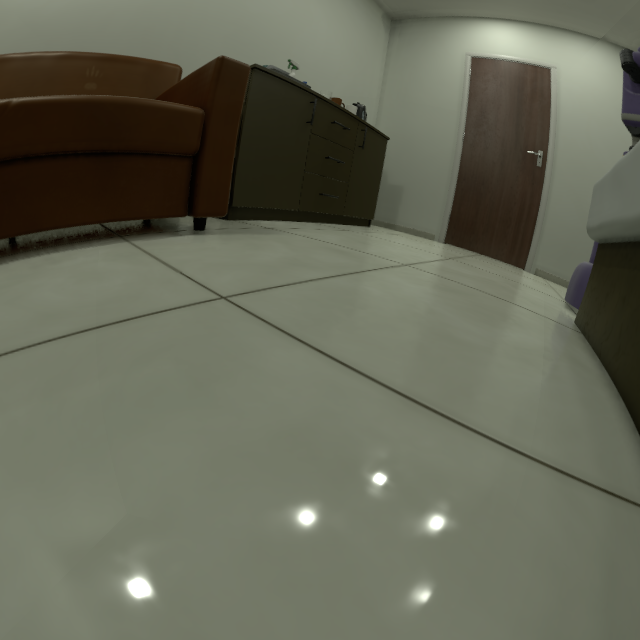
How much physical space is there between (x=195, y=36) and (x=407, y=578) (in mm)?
2040

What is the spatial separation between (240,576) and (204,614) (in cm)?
2.4

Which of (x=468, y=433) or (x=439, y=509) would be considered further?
(x=468, y=433)

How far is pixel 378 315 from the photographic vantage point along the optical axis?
383 mm

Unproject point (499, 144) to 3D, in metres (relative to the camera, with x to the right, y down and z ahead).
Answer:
(1.560, -1.525, 1.809)

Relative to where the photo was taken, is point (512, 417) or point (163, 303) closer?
point (512, 417)

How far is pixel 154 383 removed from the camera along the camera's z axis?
0.183m

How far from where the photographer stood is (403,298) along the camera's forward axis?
480 millimetres

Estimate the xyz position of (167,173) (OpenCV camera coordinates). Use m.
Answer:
(-0.442, -0.424, 0.671)

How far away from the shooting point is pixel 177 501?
10.7cm

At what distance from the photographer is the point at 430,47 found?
180.0 cm

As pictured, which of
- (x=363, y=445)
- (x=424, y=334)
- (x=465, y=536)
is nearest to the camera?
(x=465, y=536)

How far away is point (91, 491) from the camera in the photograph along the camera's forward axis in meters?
0.093

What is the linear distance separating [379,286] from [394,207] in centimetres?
241.4

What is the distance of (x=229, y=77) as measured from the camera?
0.625m

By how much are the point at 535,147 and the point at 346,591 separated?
284.4 centimetres

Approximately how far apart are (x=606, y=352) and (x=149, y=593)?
2.217 ft

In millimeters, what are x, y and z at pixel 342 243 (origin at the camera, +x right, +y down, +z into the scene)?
(82, -278, 1010)

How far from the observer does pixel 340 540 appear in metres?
0.105

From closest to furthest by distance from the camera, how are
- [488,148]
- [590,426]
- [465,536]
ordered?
[465,536]
[590,426]
[488,148]

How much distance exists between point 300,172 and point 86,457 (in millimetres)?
1616

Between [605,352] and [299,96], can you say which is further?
[299,96]

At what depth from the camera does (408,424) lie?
7.45 inches
